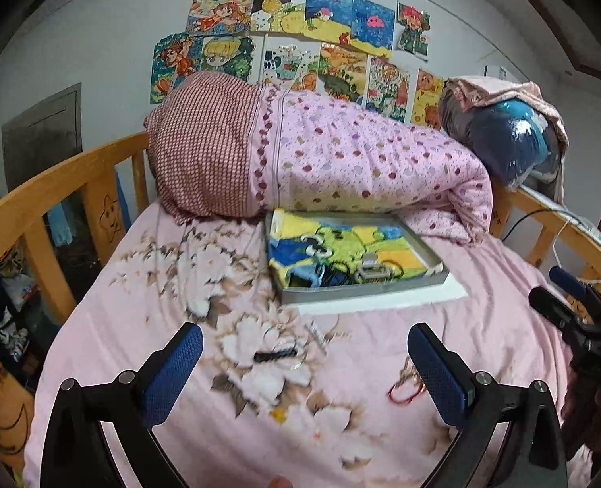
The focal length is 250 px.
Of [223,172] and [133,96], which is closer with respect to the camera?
[223,172]

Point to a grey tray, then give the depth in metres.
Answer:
[434,255], 0.483 metres

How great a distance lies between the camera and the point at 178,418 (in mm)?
182

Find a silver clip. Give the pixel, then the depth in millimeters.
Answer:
(316,336), 319 millimeters

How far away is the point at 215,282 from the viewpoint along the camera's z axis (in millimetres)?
385

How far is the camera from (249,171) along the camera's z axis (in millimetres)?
488

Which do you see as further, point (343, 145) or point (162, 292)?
point (343, 145)

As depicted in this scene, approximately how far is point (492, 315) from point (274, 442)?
0.445m

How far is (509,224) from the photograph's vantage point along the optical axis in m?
0.575

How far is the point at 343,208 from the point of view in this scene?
1.854 ft

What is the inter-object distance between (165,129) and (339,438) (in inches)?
25.79

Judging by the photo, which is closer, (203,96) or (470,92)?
(203,96)

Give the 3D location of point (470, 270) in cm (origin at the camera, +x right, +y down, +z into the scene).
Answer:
(41.1, 5.8, 48.3)

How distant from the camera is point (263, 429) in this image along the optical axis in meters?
0.193

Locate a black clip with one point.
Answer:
[275, 354]

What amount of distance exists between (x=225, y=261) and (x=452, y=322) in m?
0.429

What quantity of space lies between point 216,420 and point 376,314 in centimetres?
28.0

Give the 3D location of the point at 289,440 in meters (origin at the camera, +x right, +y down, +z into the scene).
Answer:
(-0.011, 0.195, 0.186)

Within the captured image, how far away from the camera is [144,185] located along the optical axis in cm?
57.4

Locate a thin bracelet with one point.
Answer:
[279,330]

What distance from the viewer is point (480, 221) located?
0.552 meters
